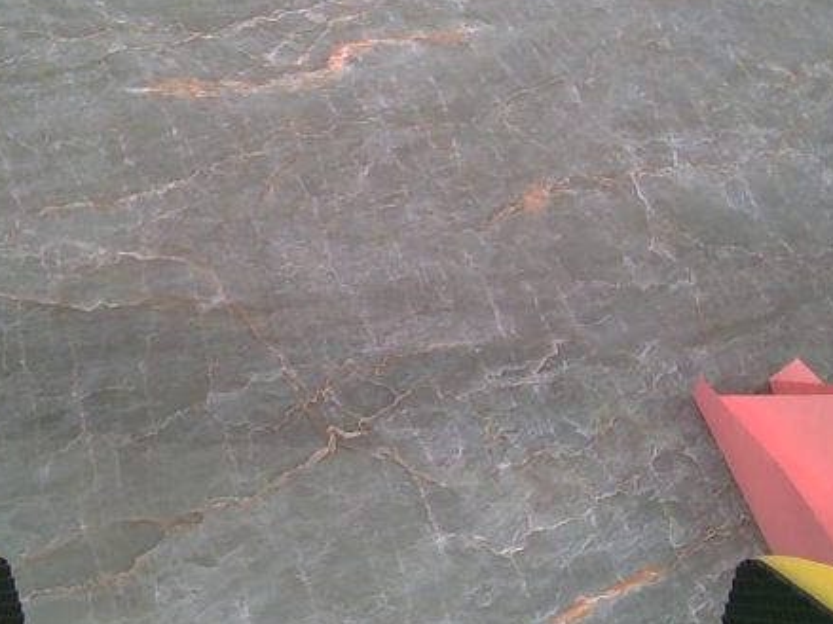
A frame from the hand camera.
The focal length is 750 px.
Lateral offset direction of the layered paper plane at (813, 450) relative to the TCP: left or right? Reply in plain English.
Right, as far as I can tell.
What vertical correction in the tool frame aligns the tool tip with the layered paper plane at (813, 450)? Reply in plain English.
Shift 101 mm down.
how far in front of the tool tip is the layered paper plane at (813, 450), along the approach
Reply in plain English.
Looks like 170 mm.
